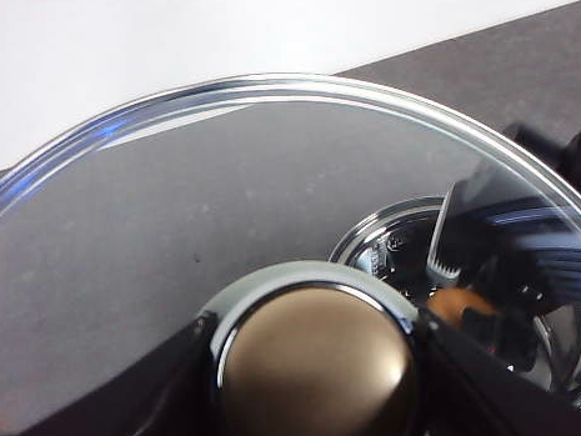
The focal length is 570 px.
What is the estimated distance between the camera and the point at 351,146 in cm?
67.0

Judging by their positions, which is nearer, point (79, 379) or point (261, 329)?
point (261, 329)

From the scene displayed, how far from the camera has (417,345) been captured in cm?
11.5

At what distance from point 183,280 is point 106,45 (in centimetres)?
36.4

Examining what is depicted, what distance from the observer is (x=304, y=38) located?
34.74 inches

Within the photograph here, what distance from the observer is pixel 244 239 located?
2.215ft

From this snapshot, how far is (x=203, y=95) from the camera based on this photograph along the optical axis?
0.679ft

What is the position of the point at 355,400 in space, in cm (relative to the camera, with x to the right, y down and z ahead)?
(1.2, 3.3, 10.3)

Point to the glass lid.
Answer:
(156, 225)

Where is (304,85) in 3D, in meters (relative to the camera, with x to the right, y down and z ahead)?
(0.005, -0.050, 0.212)

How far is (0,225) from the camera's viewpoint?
213 millimetres

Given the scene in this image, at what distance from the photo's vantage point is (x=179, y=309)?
67.4 cm

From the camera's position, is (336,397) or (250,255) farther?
(250,255)

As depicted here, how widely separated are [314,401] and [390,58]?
914 mm

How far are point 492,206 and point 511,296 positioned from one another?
0.249 feet

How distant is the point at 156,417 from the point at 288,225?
59.7cm

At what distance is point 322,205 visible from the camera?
0.693 metres
